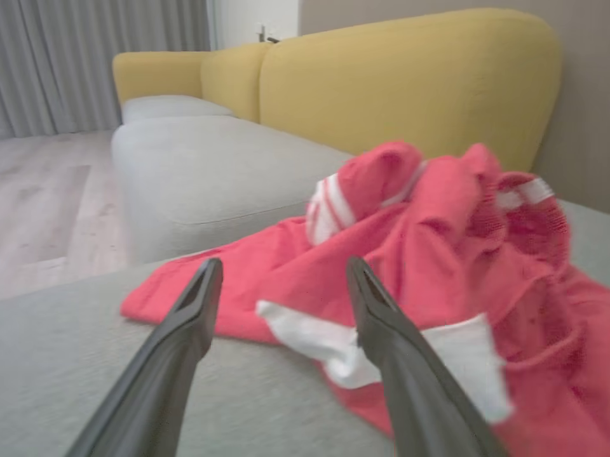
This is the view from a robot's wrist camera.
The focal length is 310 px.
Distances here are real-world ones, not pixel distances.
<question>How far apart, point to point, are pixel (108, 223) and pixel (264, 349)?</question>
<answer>1245 mm</answer>
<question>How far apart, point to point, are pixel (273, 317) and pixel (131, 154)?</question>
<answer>837 mm</answer>
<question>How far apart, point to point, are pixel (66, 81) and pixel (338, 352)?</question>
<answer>3603 mm</answer>
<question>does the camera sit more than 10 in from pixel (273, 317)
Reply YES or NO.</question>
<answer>NO</answer>
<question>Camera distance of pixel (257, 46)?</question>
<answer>1565 mm</answer>
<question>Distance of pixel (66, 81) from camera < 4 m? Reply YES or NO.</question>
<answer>YES</answer>
